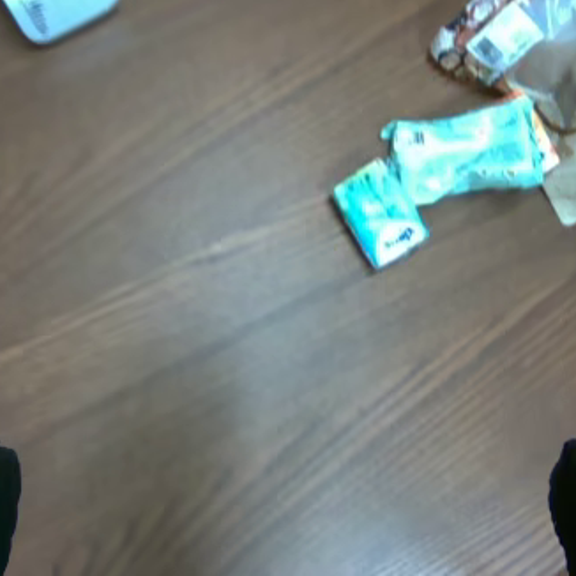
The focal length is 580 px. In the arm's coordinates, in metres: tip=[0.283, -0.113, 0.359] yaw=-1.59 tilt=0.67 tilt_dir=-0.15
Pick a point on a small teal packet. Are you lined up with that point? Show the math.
Small teal packet: at (377, 207)
Spot straight below the gripper: (228, 400)
Gap right in the image ≈ 0.114 m
Gap up in the image ≈ 0.152 m
Image right, in the arm's axes = (cos(yaw), sin(yaw)) = (cos(-1.59), sin(-1.59)) = (-0.019, -1.000)
Image up, in the arm's axes = (-sin(yaw), cos(yaw)) = (1.000, -0.019)
Move = gap right × image right + gap up × image up = 0.114 × (-0.019, -1.000) + 0.152 × (1.000, -0.019) = (0.150, -0.117) m
Target = tip + move = (0.283, -0.113) + (0.150, -0.117) = (0.433, -0.230) m
Distance to move = √(0.150² + (-0.117)²) = 0.190 m
Lined up (within 0.02 m)? 0.190 ≥ 0.02, so no
